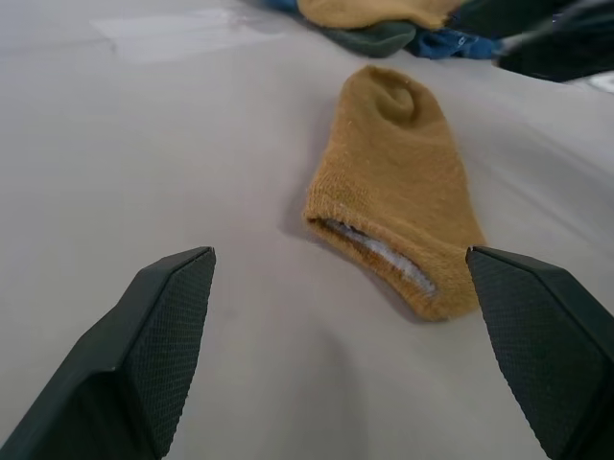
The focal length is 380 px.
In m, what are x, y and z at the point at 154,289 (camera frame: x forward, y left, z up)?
(0.072, 0.029, -0.011)

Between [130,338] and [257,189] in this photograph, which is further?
[257,189]

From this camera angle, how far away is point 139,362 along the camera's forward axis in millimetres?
61

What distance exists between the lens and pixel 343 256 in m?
0.158

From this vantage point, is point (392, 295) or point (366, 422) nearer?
point (366, 422)

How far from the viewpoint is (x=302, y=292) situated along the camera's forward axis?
0.461 ft

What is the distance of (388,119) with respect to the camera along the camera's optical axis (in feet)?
0.741

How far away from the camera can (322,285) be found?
0.145m

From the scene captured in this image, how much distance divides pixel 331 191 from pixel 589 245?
5.96 inches

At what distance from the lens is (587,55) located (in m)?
0.149

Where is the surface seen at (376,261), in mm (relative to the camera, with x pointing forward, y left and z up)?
(156, -28, -12)

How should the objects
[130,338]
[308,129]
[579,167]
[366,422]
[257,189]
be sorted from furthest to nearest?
[579,167] → [308,129] → [257,189] → [366,422] → [130,338]

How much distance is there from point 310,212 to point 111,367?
4.27 inches

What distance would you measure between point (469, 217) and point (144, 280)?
0.156 metres

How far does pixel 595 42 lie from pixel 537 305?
134 mm

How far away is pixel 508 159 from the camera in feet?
0.826

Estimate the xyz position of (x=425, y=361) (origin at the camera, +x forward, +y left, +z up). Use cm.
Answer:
(13.2, -4.1, -4.5)

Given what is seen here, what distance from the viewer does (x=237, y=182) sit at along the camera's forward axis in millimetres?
172

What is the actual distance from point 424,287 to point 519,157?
0.164 meters

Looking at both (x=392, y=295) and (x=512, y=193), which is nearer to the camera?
(x=392, y=295)

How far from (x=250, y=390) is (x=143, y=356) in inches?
2.12

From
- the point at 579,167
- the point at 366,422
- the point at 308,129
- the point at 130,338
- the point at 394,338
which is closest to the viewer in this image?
the point at 130,338

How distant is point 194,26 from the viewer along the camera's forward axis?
27.6 cm
